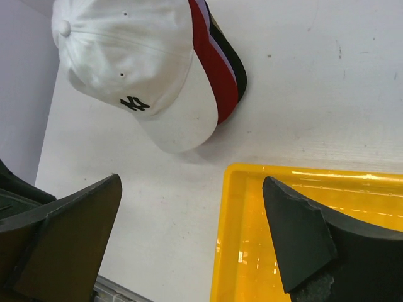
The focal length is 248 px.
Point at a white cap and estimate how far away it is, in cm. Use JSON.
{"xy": [126, 70], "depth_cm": 28.1}
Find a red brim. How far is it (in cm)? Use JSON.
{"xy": [213, 70], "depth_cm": 36.3}
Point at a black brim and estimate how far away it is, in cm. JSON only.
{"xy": [239, 70], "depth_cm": 40.5}
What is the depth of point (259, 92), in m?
0.44
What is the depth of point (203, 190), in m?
0.46
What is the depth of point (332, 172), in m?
0.30
